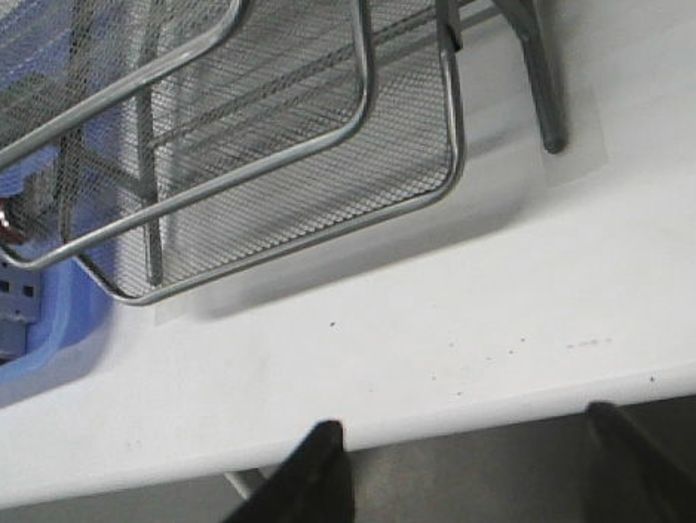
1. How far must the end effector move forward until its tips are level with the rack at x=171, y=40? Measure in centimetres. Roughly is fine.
~15 centimetres.
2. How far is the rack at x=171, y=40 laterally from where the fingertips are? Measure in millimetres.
96 millimetres left.
